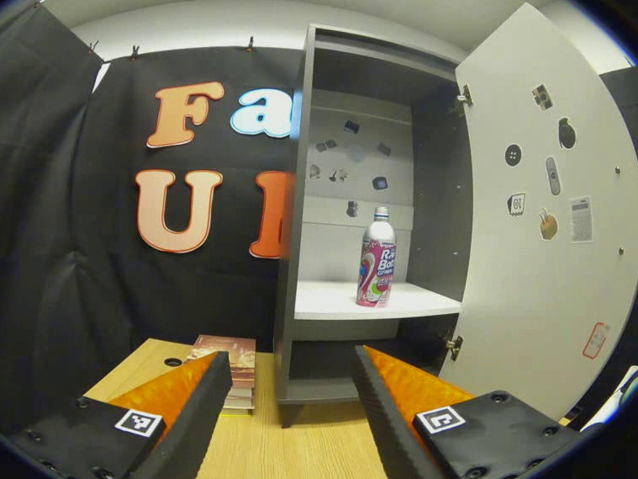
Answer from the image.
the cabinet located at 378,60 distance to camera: 0.44 meters
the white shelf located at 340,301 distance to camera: 0.48 meters
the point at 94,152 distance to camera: 0.68 meters
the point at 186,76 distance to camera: 0.75 meters
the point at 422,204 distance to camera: 0.67 meters
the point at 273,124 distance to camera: 0.82 meters
